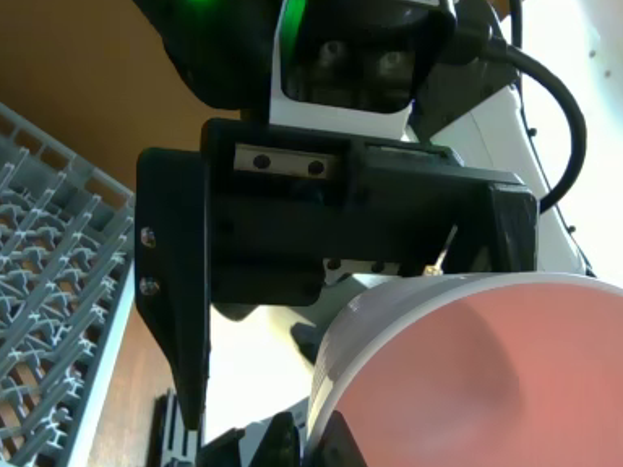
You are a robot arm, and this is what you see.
Q: Is it more than 20 centimetres from the camera to the spot at [375, 21]?
A: no
Q: Which one is deeper in the image, the spot at [120, 279] or the spot at [588, 216]?
A: the spot at [588, 216]
Q: Please compute the straight-line distance between the spot at [164, 38] and the spot at [297, 282].
A: 12.2 centimetres
Q: What's the depth of the spot at [297, 282] in this frame?
A: 21.0 centimetres
